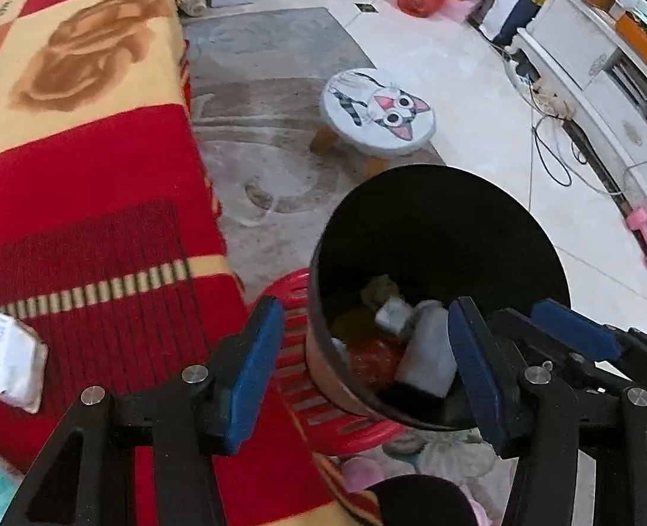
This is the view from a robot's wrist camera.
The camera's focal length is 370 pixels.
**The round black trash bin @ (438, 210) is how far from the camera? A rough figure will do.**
Roughly 31 centimeters.

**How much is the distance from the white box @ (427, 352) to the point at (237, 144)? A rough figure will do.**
Roughly 69 centimeters.

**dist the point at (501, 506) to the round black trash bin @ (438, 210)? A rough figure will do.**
Roughly 70 centimeters.

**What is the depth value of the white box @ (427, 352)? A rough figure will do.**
Roughly 35 centimeters.

